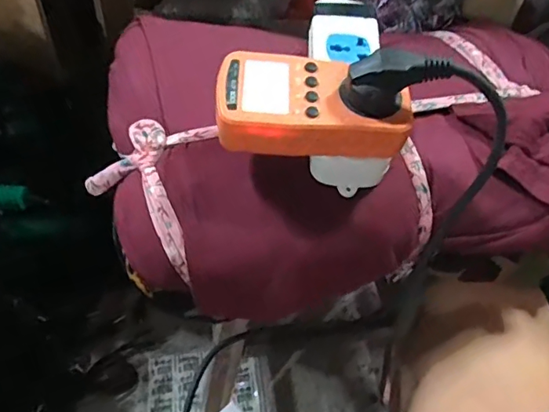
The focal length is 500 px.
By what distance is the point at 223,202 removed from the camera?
0.347 metres

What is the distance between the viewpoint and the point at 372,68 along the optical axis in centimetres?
31.3

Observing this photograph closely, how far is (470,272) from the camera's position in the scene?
422 mm

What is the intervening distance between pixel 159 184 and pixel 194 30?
191 mm

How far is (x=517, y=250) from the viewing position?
0.398 m

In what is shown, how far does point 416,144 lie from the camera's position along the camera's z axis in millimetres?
411

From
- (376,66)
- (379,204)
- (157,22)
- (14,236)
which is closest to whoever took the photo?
(376,66)

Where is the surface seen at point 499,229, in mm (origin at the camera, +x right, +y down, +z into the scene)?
(179, 19, 391)

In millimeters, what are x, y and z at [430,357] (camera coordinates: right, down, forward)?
(134, 130, 426)

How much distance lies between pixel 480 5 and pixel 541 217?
1.175 metres

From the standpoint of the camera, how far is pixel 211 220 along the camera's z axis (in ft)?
1.118

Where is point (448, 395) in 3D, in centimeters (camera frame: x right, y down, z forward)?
(14.4, 15.7, 40.8)

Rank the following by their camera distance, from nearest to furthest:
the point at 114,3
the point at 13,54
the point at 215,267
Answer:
1. the point at 215,267
2. the point at 13,54
3. the point at 114,3

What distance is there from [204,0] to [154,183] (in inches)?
39.72

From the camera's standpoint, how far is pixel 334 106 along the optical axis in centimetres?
32.6

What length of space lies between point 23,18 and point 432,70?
26.63 inches

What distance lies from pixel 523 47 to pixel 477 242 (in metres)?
0.242

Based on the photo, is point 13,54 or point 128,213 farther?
point 13,54

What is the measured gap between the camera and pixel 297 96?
32.8 cm

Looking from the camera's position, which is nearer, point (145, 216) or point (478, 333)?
point (145, 216)

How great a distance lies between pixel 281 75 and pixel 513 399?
30.4cm

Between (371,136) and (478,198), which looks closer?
(371,136)

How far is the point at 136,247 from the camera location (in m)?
0.353
